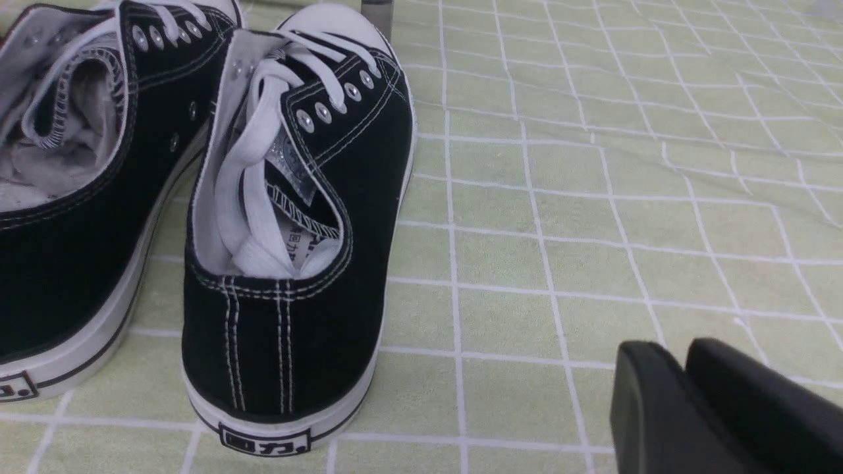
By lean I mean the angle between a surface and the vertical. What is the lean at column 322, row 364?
8 deg
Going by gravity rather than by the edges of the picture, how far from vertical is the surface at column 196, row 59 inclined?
25 deg
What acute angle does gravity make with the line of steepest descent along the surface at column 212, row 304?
13 deg
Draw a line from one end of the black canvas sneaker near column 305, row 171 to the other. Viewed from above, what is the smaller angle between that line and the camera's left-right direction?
89 deg
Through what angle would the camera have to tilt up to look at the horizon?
43 deg
